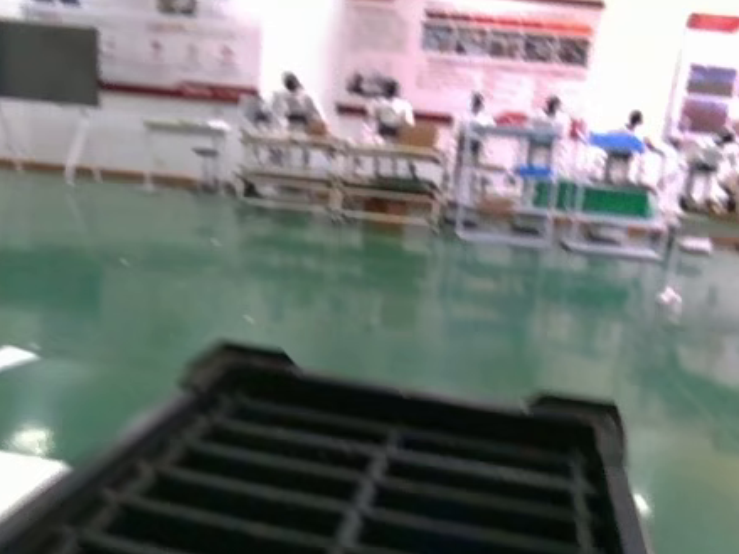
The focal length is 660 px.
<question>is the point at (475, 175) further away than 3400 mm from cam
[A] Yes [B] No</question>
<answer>A</answer>
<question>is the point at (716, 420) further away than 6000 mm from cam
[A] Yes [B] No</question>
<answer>B</answer>
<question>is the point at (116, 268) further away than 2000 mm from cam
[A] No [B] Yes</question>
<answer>B</answer>
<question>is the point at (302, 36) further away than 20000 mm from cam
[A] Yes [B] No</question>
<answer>B</answer>
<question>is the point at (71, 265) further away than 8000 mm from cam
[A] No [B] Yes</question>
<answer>A</answer>
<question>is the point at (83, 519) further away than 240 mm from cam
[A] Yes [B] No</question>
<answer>A</answer>
